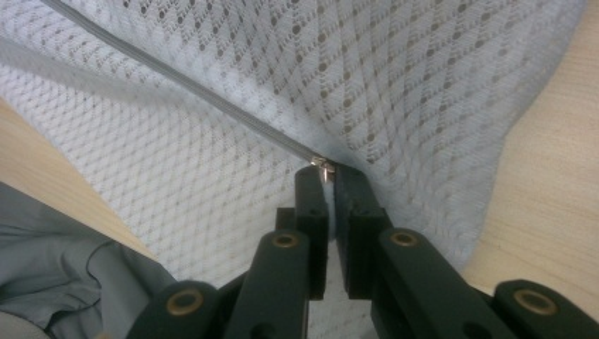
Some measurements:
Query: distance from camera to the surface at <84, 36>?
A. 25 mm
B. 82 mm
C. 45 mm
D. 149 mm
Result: D
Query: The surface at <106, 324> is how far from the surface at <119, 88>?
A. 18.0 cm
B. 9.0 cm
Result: A
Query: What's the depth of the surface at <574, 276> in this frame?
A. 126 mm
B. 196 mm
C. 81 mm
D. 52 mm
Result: A
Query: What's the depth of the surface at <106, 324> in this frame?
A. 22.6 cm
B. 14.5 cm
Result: A
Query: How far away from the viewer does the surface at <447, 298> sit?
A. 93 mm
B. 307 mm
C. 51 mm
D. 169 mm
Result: C
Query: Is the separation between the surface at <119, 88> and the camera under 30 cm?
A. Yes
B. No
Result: A
